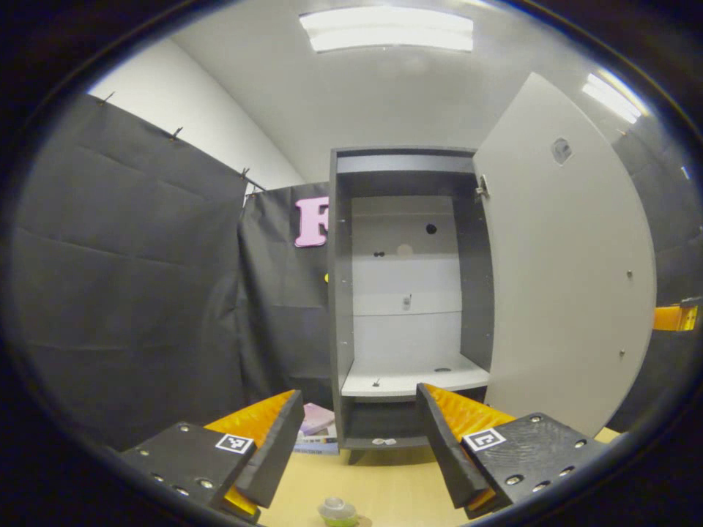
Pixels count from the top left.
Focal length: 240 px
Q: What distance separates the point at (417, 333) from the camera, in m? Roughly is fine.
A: About 0.67 m.
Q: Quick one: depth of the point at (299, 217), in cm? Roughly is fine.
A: 126 cm.
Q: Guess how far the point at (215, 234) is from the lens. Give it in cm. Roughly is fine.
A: 113 cm or so.
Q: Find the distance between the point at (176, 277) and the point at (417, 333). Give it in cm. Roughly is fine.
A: It comes to 104 cm.
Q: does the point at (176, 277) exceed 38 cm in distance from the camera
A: Yep.
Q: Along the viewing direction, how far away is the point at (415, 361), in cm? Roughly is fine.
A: 65 cm from the camera.
